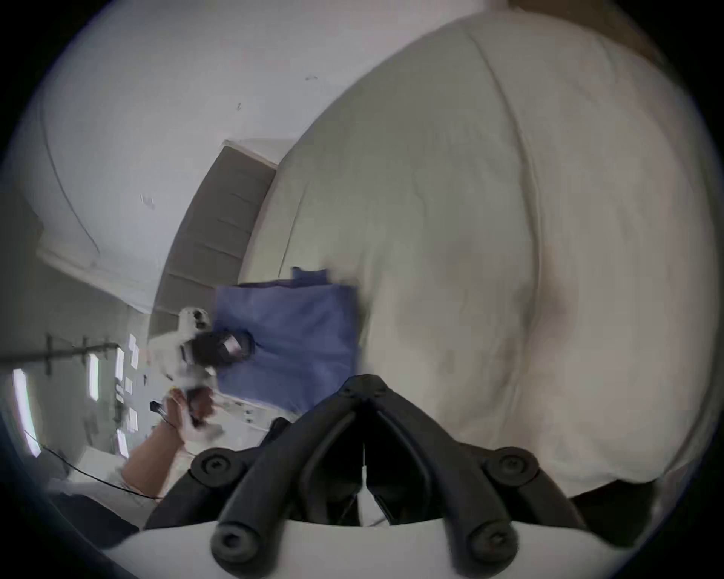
### What's the camera's distance to the spot at (351, 288), in metres?
0.274

### Checking: how far is the spot at (517, 209) from my camera right now, in metres?
0.152

### Guess how far the spot at (536, 183) is from the lens. Report lengths in metres.
0.139

### Is distance camera to the spot at (383, 236) smaller than 0.4 meters?
Yes

### camera to the spot at (245, 327) distance pls
Report lengths in metres.
0.280

### What's the distance between the spot at (512, 293) and the spot at (517, 209), in metres?
0.078

### Give me the depth of the spot at (512, 293). Report lengths in metres.
0.146

### Camera distance of the spot at (496, 132), in metres?
0.173

